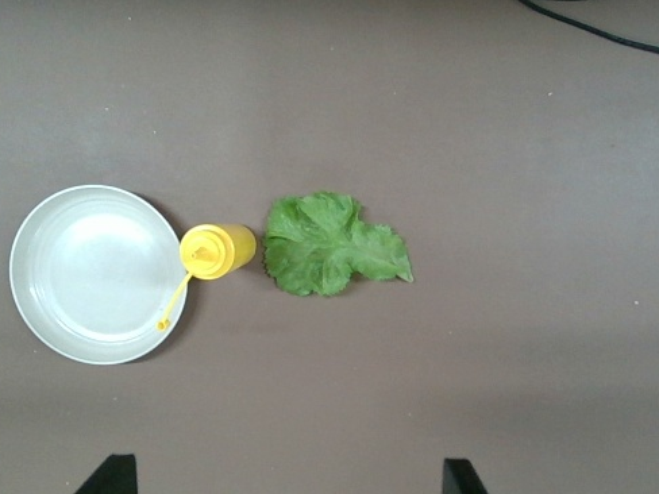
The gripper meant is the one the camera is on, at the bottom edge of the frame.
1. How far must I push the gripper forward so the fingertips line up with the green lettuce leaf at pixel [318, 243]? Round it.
The along-axis distance from the fingertips to the green lettuce leaf at pixel [318, 243] works out to 40 centimeters.
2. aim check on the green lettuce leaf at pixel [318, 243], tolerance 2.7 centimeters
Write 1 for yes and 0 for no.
0
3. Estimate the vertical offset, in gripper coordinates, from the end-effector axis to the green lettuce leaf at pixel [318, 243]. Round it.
The up/down move of the end effector in its own frame that lines it up with the green lettuce leaf at pixel [318, 243] is 5 centimeters up.
